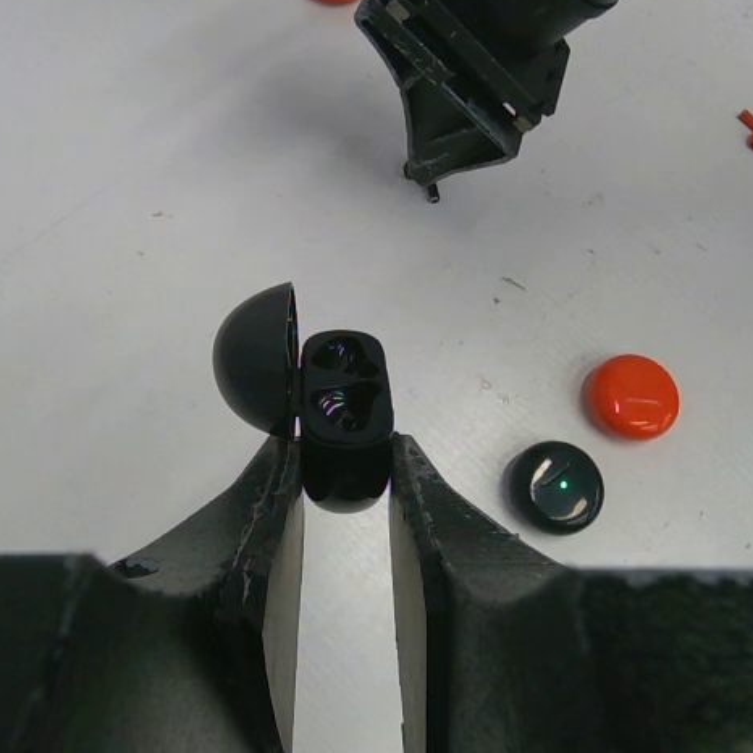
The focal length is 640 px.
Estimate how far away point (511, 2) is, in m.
0.26
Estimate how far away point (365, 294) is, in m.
0.37
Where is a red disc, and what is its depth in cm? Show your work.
Position in the image: (632, 396)
Edge pixels: (591, 375), (676, 418)
Size in the image = sqrt((676 - 591)**2 + (418 - 375)**2) = 95 px
Real size ~ 5.0 cm
Depth = focal length * real size / size in the image = 640 * 5.0 / 95 = 33.7 cm
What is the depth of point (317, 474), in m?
0.13
